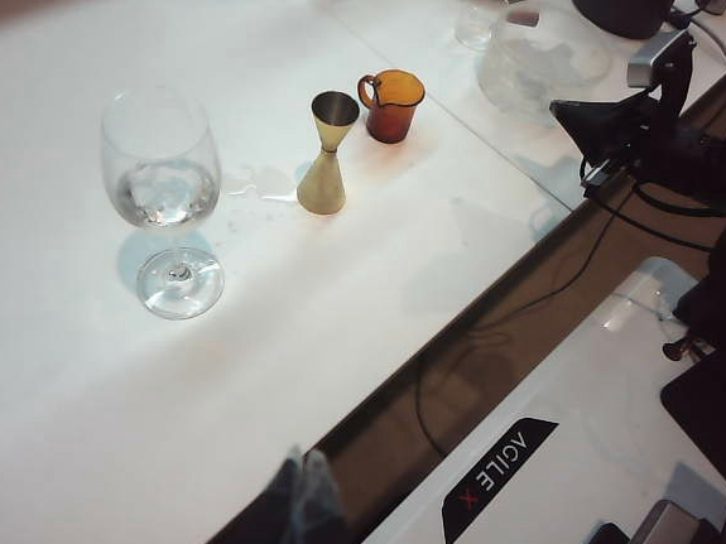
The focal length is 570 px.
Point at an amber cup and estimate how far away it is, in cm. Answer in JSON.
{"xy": [399, 91], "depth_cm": 64.1}
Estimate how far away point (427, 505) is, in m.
0.47
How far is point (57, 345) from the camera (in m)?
0.48
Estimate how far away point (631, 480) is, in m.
0.52
